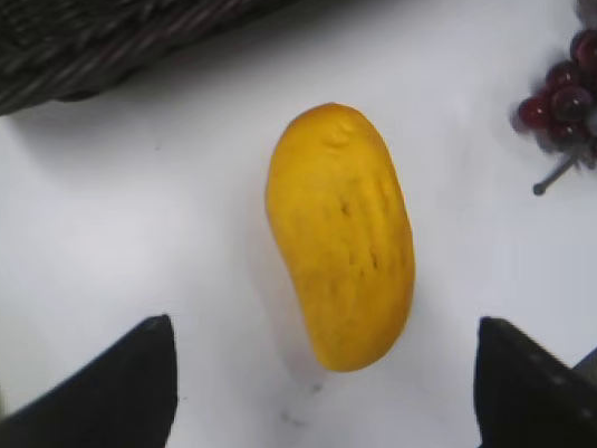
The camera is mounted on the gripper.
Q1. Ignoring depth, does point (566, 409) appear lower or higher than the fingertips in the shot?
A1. Lower

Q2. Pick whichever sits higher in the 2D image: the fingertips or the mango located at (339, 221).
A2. The mango located at (339, 221)

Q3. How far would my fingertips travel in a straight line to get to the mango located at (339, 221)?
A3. Approx. 113 millimeters

